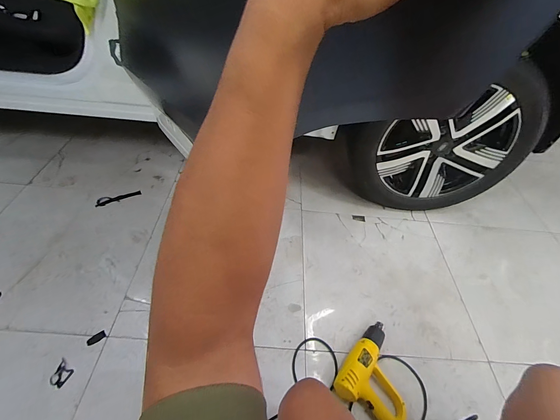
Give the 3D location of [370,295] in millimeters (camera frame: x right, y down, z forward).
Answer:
(338, 317, 1071)

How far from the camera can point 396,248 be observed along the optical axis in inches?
48.56

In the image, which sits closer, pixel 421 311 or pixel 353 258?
pixel 421 311

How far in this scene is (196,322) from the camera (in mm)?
187

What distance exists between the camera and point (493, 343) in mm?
1018

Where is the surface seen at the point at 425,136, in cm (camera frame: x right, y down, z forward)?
(56.8, -28.7, 112.7)

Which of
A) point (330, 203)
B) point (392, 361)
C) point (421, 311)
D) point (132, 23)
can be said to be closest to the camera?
point (132, 23)

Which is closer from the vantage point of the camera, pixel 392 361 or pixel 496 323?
pixel 392 361

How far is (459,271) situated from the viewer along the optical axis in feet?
3.860

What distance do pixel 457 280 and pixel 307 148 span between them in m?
0.913

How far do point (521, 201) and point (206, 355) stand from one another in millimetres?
1784

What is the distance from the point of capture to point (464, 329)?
101.4 centimetres

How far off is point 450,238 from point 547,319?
1.427ft

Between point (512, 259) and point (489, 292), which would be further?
point (512, 259)

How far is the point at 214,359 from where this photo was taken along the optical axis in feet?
0.638

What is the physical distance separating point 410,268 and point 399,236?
0.532 ft

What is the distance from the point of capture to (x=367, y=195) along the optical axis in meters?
1.376

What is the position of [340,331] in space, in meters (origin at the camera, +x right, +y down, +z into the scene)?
(0.206, 0.410, 0.975)

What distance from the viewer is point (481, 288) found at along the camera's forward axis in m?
1.148

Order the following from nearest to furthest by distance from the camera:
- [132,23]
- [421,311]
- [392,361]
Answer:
[132,23], [392,361], [421,311]

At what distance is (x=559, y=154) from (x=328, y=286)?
6.012 ft

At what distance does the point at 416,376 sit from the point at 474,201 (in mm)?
955

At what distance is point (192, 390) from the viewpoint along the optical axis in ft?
0.600
